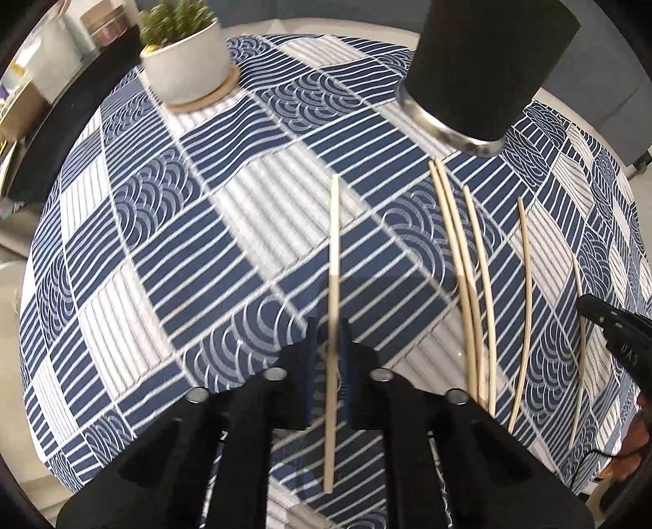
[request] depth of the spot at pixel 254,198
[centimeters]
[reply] Close to 14.7 cm.
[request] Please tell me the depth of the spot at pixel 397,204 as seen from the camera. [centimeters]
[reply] Estimated at 15.1 cm.
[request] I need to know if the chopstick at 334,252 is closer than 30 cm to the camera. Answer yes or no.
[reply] yes
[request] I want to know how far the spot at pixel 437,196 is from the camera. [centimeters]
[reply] Its depth is about 15.4 cm.
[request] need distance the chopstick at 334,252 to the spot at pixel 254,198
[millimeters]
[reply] About 61 mm.
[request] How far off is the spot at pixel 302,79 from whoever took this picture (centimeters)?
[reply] Estimated at 18.3 cm.
